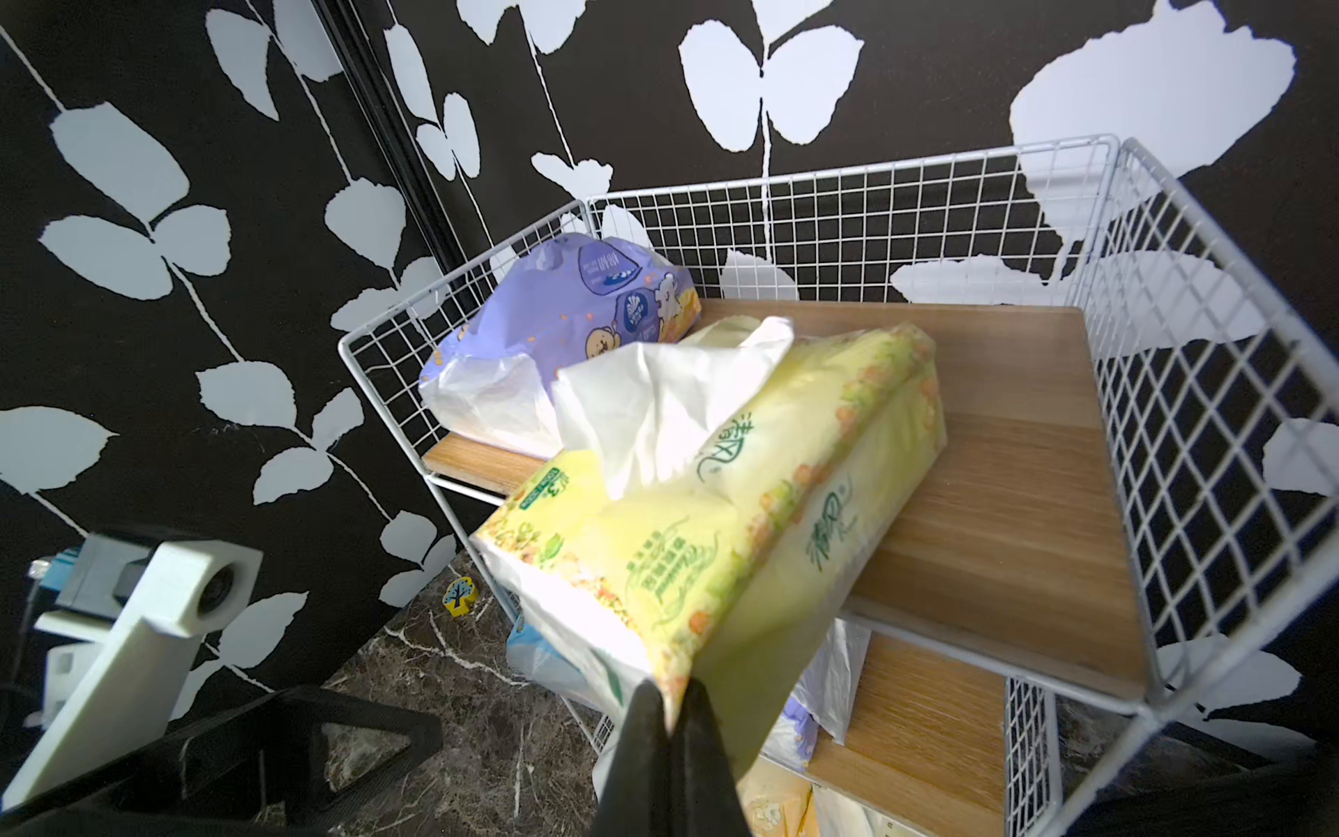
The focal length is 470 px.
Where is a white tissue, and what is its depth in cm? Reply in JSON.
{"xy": [644, 402], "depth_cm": 13.2}
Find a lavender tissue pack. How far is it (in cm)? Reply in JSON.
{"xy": [593, 294], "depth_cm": 23.3}
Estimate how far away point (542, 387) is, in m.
0.194
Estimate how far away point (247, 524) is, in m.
0.591
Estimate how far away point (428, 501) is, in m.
0.775
